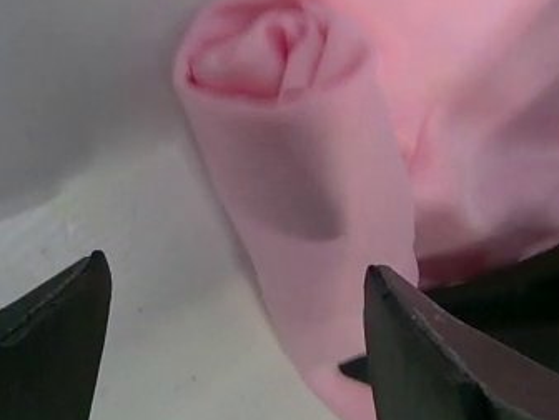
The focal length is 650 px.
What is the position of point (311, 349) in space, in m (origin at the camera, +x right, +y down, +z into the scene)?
(0.011, 0.047, 0.222)

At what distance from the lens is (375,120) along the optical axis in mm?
169

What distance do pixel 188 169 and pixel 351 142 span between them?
50mm

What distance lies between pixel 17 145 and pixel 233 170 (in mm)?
55

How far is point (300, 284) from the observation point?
0.199m

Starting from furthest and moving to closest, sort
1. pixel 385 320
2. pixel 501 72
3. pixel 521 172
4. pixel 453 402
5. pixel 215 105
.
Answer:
pixel 521 172, pixel 501 72, pixel 215 105, pixel 385 320, pixel 453 402

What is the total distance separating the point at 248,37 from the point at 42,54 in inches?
1.99

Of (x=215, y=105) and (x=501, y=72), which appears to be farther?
(x=501, y=72)

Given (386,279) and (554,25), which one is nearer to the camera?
(386,279)

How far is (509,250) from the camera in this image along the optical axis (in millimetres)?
263

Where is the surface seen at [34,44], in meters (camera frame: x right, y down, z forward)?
(-0.057, -0.038, 0.147)

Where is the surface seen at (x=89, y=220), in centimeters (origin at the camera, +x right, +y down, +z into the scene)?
(-5.2, 0.3, 17.5)

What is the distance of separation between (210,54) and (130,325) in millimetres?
86

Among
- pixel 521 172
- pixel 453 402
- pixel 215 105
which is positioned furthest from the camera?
pixel 521 172

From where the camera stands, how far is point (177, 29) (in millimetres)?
166

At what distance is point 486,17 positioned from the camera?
0.716 ft

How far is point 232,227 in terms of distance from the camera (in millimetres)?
206

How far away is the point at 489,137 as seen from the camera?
0.818 ft

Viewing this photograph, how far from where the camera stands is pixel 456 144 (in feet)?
0.784

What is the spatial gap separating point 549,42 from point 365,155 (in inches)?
4.81

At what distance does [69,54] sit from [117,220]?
0.160ft

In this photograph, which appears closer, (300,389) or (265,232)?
(265,232)

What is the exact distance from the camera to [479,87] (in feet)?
0.778
